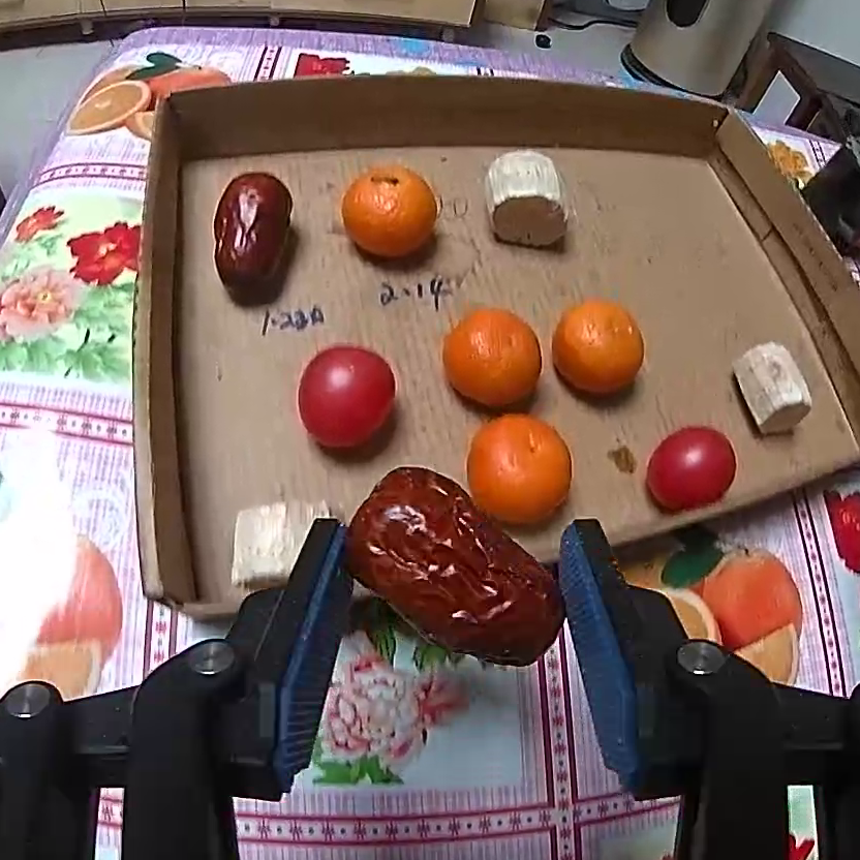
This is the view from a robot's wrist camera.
The dark red date measures 1 in across.
Measured point to point, the cardboard tray at [807, 254] and the dark red date at [451, 580] are 11 in apart.
When the dark red date and the cardboard tray are compared by distance to the camera, the closer is the dark red date.
